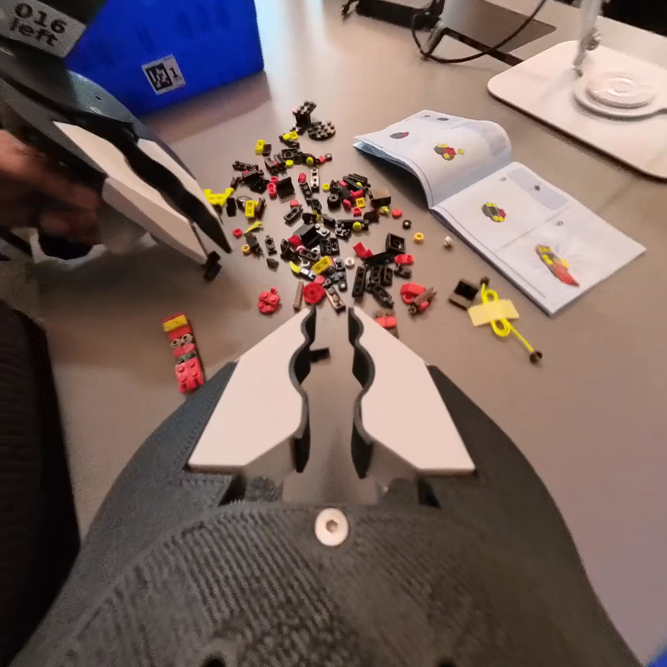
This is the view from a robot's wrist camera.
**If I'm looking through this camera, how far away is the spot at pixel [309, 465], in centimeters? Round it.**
About 18 centimetres

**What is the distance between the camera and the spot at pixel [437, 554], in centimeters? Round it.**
About 5 centimetres

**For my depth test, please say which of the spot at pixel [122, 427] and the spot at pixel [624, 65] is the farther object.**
The spot at pixel [624, 65]

